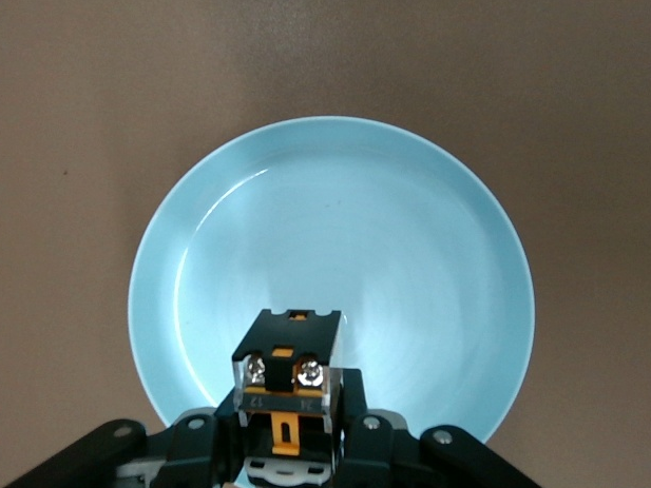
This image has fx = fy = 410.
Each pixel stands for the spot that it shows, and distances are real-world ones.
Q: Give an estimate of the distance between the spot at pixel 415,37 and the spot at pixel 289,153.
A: about 8.0 cm
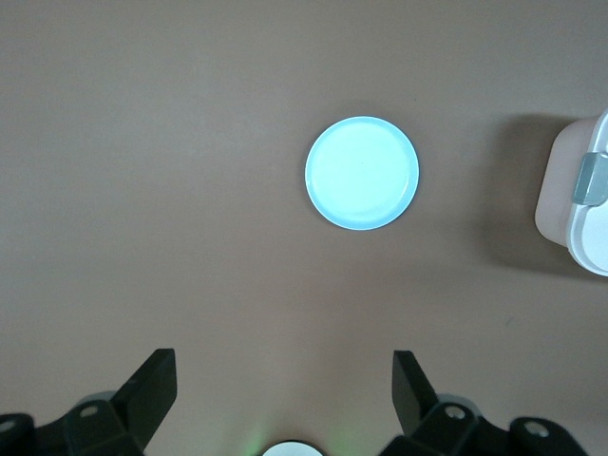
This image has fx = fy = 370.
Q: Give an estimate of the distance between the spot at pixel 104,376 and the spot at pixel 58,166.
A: about 41.0 cm
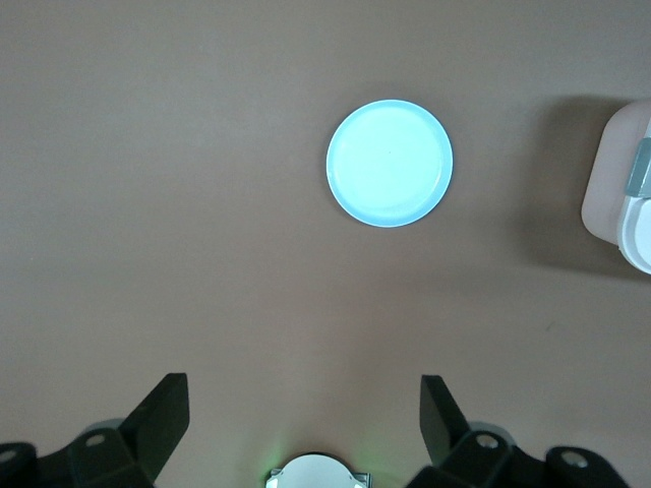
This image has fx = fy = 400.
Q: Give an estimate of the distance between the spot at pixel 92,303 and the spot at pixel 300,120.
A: about 47.8 cm
